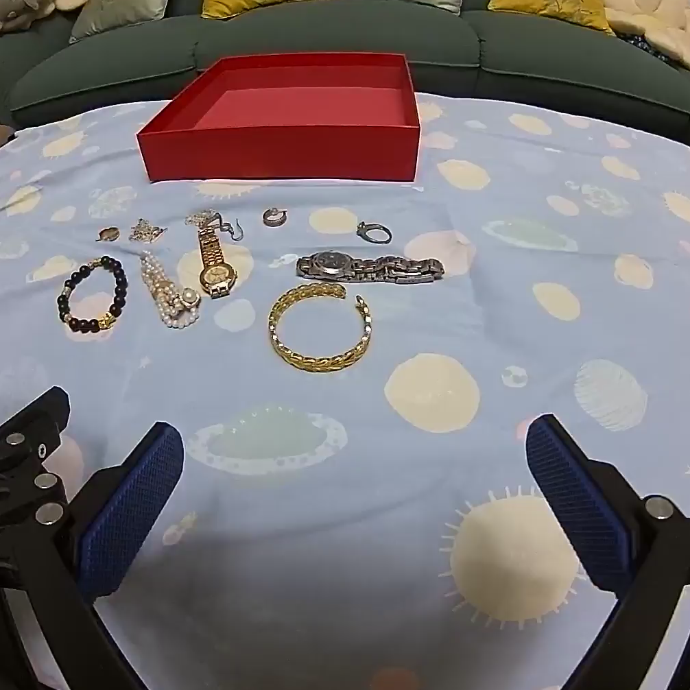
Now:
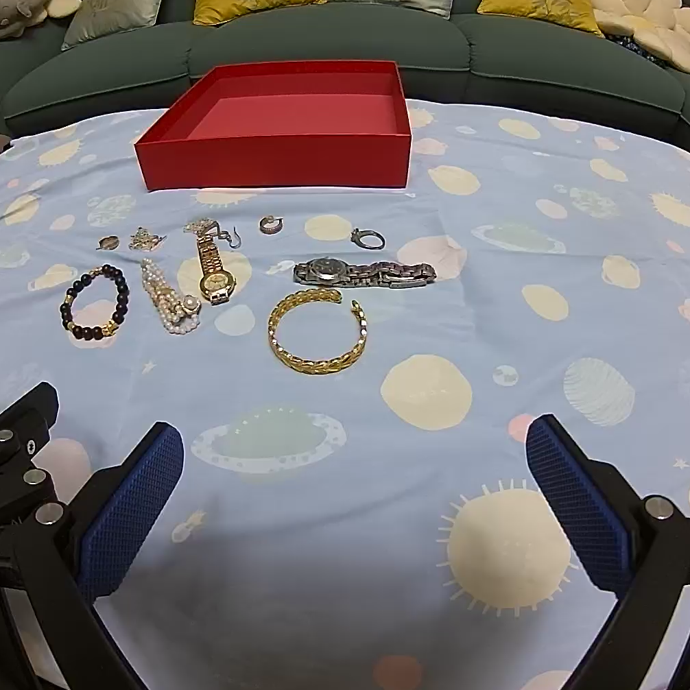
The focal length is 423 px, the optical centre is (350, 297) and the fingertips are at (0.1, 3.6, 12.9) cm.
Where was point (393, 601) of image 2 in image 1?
[392, 610]
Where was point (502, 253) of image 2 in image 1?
[512, 250]
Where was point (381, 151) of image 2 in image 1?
[389, 144]
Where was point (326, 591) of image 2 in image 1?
[322, 600]
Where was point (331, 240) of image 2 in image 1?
[336, 233]
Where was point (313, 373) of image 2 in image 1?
[315, 371]
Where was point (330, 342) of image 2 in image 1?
[332, 338]
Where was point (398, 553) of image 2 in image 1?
[399, 561]
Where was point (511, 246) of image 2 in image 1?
[521, 243]
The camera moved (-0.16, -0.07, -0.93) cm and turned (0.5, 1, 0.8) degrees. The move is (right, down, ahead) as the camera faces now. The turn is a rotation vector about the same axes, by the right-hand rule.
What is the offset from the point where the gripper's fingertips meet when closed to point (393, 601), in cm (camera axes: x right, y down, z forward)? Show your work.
Same point in image 1: (392, 610)
Lens distortion: too large to triangulate
Depth by eye ≈ 14.1 cm
Right of the camera ≈ 1.8 cm
Down from the camera ≈ 12.5 cm
From the fingertips = (right, down, depth) - fingertips = (1.8, 12.5, 14.1) - (0.1, 3.6, 12.9) = (1.7, 8.9, 1.2) cm
Between the fingers? no
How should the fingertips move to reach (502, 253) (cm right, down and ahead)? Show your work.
Same point in image 1: (512, 250)
Lens distortion: small
With the camera's turn undone = (512, 250) rotated by (-0.5, -1, -0.8) degrees = (503, 252)
Parallax in x = 503 - 502 = 1 px, too small to triangulate
Depth by eye ≈ 28.9 cm
Right of the camera ≈ 10.9 cm
Down from the camera ≈ -3.2 cm
From the fingertips = (right, down, depth) - fingertips = (10.9, -3.2, 28.9) - (0.1, 3.6, 12.9) = (10.8, -6.8, 16.0) cm
Between the fingers? no
